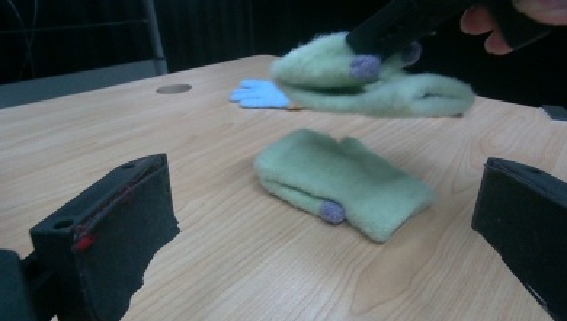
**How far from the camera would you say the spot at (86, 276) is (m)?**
0.063 m

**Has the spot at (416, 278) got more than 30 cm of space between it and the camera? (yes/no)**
No

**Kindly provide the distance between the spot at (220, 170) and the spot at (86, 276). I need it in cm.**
19.6 cm

